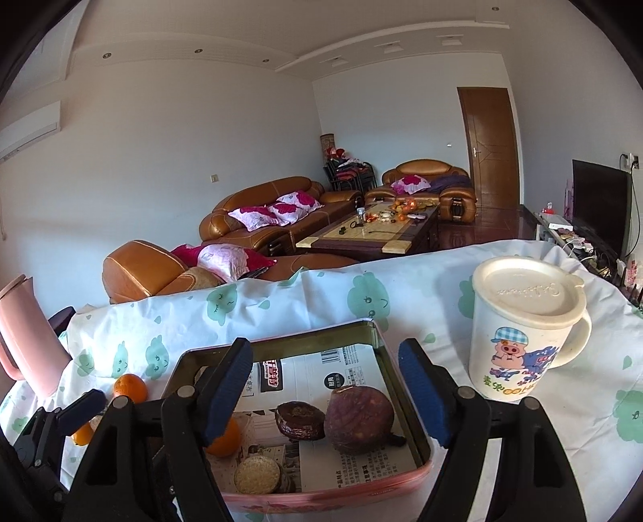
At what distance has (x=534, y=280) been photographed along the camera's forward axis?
0.473ft

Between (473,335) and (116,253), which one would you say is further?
(116,253)

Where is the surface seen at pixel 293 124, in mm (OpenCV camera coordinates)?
(-514, -2525, 3512)

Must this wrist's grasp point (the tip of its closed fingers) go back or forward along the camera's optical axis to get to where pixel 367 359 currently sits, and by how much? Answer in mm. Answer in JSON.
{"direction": "forward", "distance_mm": 103}

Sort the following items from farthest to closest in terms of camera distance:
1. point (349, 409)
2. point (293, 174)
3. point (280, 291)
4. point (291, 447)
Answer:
1. point (293, 174)
2. point (280, 291)
3. point (291, 447)
4. point (349, 409)

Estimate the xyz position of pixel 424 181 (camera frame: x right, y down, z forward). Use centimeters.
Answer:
(138.6, -132.2, 306.3)

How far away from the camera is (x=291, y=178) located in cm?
333.0

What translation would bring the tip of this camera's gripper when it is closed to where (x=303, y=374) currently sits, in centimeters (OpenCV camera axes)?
(-2.2, 6.0, 9.9)

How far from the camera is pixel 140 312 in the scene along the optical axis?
0.30m

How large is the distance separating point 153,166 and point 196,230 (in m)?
0.90

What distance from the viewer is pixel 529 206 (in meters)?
2.75

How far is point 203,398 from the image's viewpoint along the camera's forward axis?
0.07 m

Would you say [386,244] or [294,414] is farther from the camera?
[386,244]

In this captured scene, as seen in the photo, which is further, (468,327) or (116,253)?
(116,253)

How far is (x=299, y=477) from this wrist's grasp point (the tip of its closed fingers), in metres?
0.11

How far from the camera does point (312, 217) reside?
8.774ft

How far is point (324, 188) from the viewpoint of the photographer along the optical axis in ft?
13.45

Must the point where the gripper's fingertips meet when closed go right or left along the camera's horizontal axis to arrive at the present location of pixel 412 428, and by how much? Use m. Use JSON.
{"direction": "right", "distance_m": 0.064}

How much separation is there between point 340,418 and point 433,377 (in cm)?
8.0

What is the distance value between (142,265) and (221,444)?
1241 mm

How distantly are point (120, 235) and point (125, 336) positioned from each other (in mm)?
2206

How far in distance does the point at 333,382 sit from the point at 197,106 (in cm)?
323.9

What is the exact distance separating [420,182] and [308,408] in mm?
3483

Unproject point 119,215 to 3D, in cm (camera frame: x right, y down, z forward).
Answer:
(-193.6, -57.3, 167.3)

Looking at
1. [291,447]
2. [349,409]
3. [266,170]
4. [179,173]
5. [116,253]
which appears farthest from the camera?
[266,170]

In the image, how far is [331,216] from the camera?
2856 millimetres

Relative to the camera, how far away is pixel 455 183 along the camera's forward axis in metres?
2.88
